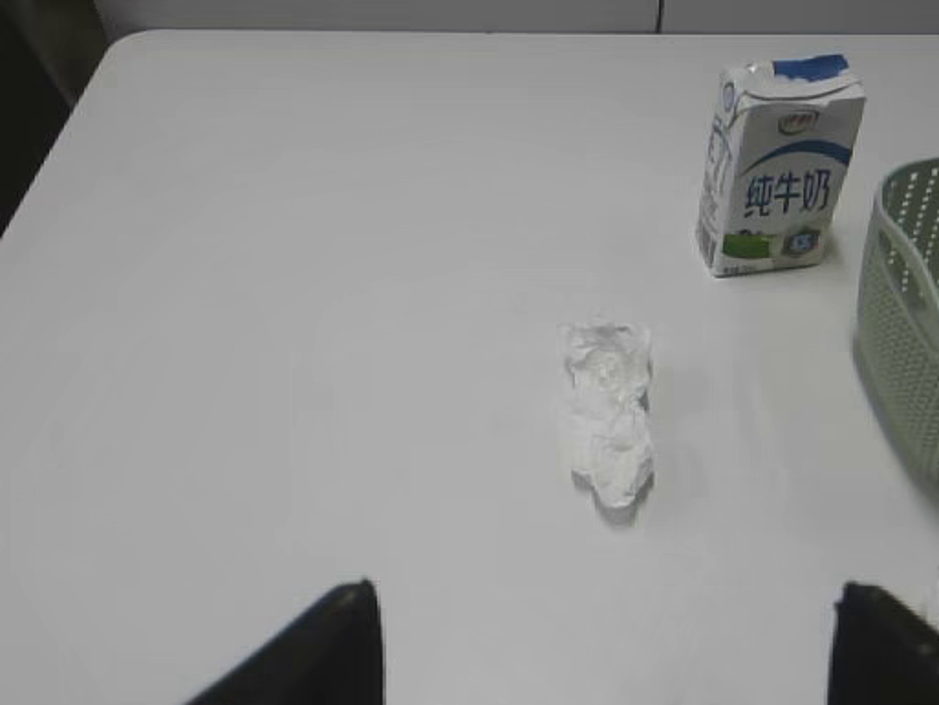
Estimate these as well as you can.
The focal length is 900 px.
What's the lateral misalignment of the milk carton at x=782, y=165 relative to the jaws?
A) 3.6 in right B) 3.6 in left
A

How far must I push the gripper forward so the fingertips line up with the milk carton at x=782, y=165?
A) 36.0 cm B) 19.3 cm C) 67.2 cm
A

